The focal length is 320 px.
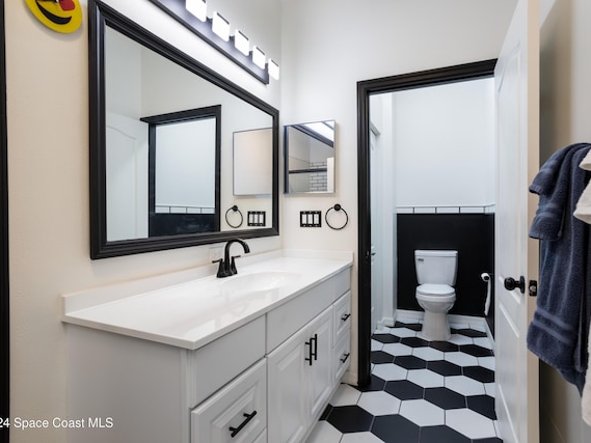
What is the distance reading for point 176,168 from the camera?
1500 mm

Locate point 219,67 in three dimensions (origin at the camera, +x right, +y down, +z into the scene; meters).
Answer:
(-0.41, -0.83, 1.73)

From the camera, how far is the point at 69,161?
3.45 ft

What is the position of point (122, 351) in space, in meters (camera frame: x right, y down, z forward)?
(-0.50, 0.37, 0.93)

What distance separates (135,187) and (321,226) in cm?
126

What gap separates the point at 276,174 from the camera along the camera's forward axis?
2274 mm

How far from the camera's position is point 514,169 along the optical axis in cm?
126

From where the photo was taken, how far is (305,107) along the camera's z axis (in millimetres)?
2270

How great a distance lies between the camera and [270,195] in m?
2.22

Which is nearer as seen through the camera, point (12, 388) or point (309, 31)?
point (12, 388)

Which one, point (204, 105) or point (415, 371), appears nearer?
point (204, 105)

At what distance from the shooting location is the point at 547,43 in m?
1.30

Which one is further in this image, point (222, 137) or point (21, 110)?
point (222, 137)

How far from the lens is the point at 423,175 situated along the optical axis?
11.1 ft

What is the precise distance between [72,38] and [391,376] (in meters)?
2.48

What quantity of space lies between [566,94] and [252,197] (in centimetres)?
158

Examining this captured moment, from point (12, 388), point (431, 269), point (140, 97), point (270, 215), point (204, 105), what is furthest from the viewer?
point (431, 269)

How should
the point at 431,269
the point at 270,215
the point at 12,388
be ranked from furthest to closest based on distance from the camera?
the point at 431,269, the point at 270,215, the point at 12,388

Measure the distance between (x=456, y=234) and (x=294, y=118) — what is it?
208 centimetres

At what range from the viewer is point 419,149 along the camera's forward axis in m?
3.41

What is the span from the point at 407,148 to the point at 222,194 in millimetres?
2420

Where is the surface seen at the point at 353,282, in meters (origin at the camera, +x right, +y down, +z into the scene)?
(0.39, 0.41, 2.13)

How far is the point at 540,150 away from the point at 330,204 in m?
1.18
